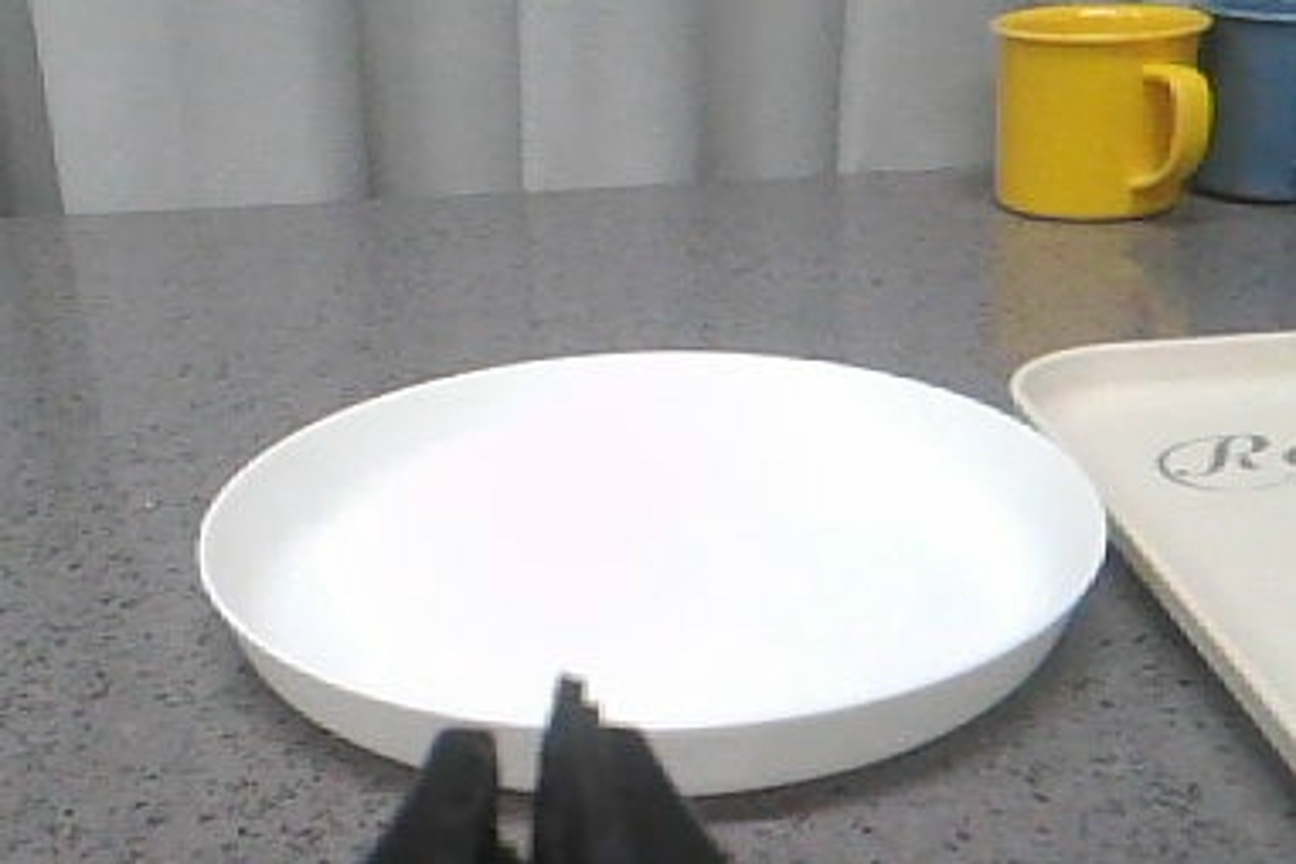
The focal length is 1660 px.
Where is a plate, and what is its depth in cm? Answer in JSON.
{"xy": [790, 566], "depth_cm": 36.0}
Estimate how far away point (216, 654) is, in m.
0.341
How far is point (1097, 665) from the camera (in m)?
0.316
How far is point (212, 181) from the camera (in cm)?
70.7
